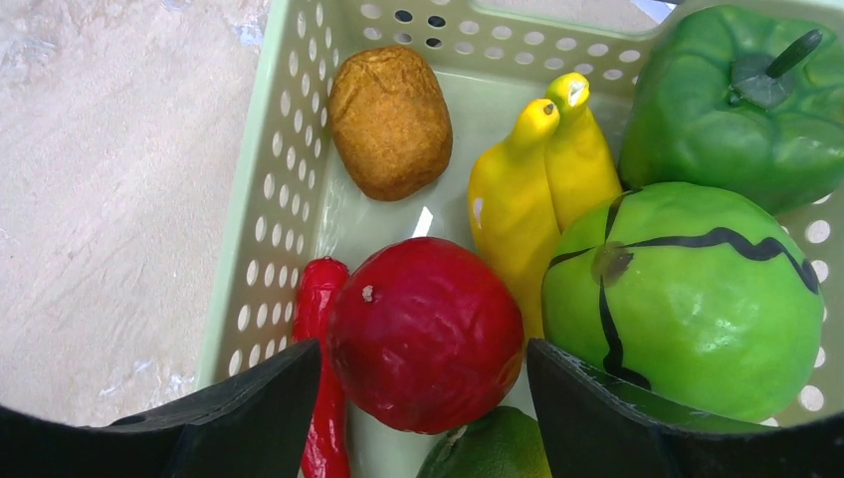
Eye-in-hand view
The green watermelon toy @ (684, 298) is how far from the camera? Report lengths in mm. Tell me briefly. Around 108 millimetres.
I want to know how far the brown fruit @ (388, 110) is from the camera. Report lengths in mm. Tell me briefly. It's 175 millimetres away.
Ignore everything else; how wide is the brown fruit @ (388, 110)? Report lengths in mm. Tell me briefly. roughly 50 millimetres
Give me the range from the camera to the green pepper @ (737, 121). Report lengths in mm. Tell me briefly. I'd estimate 135 millimetres.
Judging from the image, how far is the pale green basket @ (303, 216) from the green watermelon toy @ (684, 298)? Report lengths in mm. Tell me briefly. Close to 144 millimetres.
